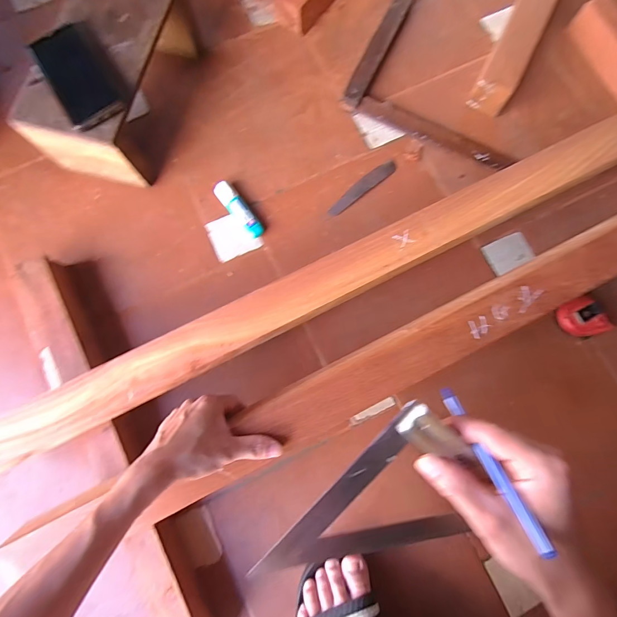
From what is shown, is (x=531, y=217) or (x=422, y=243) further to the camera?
(x=531, y=217)

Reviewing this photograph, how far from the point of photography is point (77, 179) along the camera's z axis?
0.565 m

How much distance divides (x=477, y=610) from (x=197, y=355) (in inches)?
19.18

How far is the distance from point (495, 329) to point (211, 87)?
60.2 cm

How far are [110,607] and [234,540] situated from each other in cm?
17.5

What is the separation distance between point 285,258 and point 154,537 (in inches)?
15.98

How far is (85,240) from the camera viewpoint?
1.773 ft

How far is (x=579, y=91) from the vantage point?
60.2cm

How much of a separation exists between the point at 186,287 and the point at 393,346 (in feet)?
1.062

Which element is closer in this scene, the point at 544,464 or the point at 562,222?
the point at 544,464

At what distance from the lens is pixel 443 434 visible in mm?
270

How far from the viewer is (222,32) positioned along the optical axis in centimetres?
62.6

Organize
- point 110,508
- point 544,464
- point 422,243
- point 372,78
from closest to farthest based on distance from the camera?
point 544,464 < point 110,508 < point 422,243 < point 372,78

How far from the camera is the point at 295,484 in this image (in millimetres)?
495

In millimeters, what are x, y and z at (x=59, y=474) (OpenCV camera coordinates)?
(-349, 233, 490)

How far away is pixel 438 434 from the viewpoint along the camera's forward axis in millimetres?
268

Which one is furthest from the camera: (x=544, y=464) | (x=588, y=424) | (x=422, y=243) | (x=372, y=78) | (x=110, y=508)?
(x=372, y=78)

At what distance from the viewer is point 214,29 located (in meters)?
0.630

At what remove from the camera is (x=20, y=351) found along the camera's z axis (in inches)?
21.27

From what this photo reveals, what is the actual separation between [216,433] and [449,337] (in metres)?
0.288

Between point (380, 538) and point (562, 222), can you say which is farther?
point (562, 222)

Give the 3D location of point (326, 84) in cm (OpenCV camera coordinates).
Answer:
(3.0, -38.4, 59.7)

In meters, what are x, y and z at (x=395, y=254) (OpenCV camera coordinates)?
(0.110, -0.068, 0.439)
